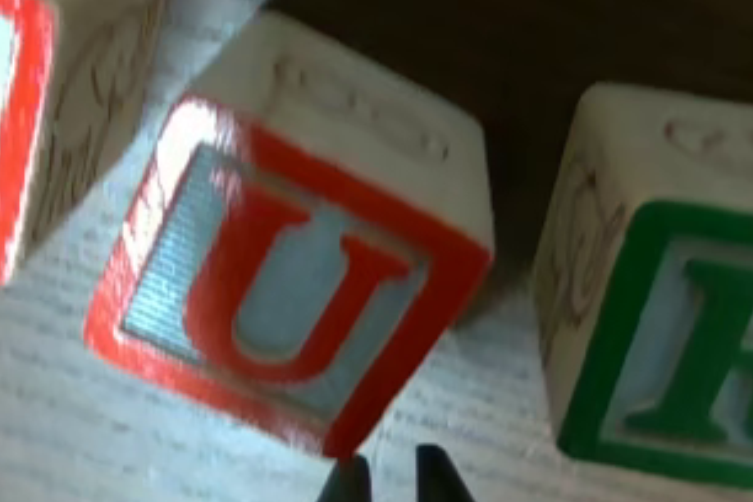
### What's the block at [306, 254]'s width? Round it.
3 cm

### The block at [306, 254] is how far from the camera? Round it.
7 cm

